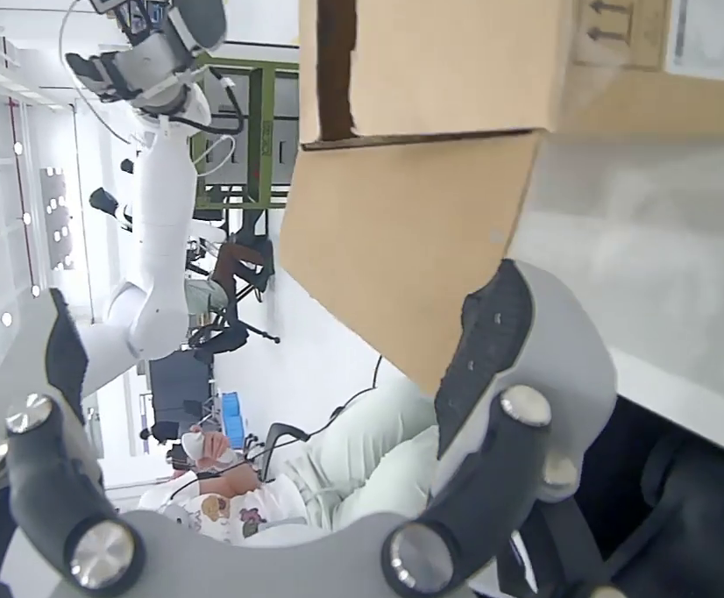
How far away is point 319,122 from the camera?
13.49 inches

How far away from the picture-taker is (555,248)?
0.375 meters

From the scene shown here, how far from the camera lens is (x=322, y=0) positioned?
0.311 m

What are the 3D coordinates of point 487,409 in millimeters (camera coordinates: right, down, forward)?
(22, 20, 82)

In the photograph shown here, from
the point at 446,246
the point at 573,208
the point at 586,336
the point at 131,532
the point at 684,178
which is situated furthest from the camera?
the point at 573,208

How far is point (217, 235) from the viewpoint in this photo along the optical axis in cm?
349.2

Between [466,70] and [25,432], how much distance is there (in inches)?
8.00

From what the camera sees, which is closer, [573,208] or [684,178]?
[684,178]

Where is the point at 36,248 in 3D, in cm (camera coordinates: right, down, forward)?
(-514.1, -76.3, 569.0)

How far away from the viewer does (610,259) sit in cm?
33.3

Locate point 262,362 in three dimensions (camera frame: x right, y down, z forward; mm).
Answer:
(-983, 627, 4009)

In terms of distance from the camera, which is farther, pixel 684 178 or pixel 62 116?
pixel 62 116

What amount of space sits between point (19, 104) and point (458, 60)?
311.02 inches

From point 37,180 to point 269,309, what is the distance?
4836 millimetres

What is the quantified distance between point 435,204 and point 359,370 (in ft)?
7.189

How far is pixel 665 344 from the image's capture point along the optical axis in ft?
1.006

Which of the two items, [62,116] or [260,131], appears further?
[62,116]

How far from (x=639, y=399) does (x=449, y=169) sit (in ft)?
0.763

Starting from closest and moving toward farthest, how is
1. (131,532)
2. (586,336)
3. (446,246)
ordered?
1. (131,532)
2. (586,336)
3. (446,246)

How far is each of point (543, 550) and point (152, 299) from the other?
1.906ft

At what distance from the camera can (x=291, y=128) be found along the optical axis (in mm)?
2064

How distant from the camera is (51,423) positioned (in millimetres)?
66

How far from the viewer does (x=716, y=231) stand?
0.880 feet
